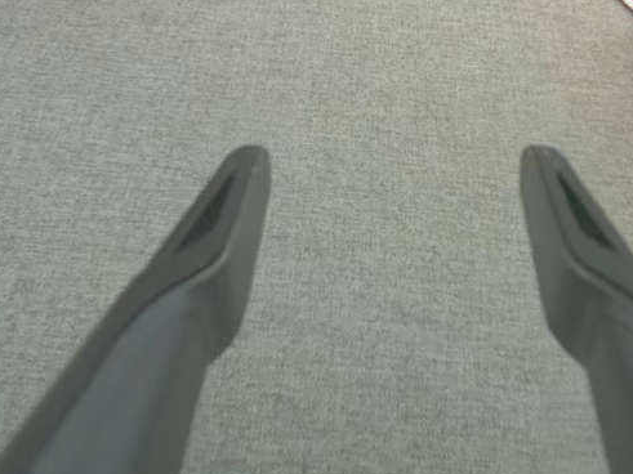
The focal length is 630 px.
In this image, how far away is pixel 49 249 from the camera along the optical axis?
0.19m

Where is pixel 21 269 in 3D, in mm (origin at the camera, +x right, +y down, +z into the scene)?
(-82, 8, 186)

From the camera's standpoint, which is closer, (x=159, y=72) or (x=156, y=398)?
(x=156, y=398)

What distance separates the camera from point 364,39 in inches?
9.11

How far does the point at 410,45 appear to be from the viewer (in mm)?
230

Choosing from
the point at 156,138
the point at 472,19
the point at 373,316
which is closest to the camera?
the point at 373,316

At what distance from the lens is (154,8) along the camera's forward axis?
0.24 meters

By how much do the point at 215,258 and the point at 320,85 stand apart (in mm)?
146

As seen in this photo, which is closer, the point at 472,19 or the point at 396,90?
the point at 396,90

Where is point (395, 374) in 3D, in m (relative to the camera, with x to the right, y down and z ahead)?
(0.022, 0.037, 0.179)

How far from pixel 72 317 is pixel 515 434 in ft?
0.40

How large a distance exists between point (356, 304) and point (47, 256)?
0.290 ft

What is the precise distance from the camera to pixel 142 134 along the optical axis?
0.21m

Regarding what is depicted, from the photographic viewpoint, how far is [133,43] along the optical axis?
0.23m

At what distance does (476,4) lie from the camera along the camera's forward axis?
0.801ft

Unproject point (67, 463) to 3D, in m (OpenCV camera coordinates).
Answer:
(-0.023, 0.021, 0.065)

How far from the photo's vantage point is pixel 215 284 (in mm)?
84

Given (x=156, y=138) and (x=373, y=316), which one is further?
(x=156, y=138)

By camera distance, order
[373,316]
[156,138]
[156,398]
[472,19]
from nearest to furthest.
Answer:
[156,398]
[373,316]
[156,138]
[472,19]

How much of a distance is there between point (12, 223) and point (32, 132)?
33 millimetres

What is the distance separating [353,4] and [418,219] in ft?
0.33

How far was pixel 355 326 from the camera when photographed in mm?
182
